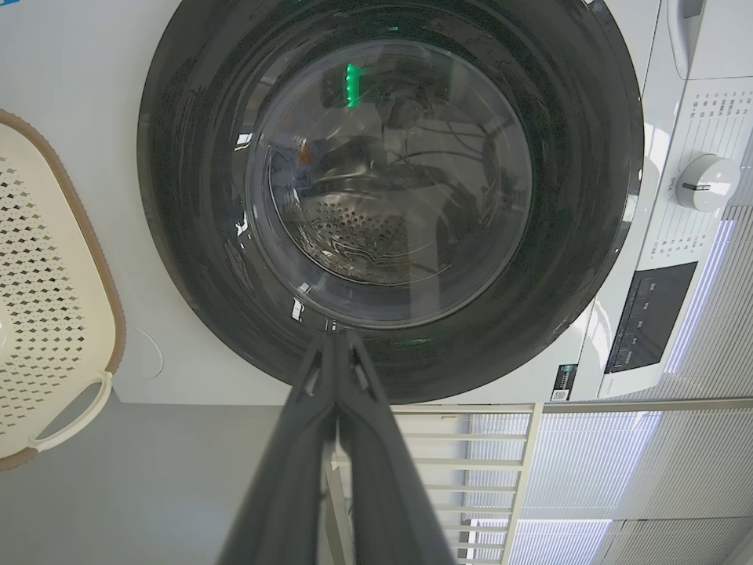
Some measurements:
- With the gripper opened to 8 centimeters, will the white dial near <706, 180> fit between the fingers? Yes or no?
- Yes
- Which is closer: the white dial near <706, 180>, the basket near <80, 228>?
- The white dial
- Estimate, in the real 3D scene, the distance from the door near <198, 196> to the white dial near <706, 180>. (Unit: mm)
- About 450 millimeters
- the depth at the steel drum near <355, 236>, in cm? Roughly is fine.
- About 42 centimeters
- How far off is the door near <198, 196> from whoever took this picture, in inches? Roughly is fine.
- About 14 inches
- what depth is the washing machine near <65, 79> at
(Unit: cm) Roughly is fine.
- About 35 centimeters
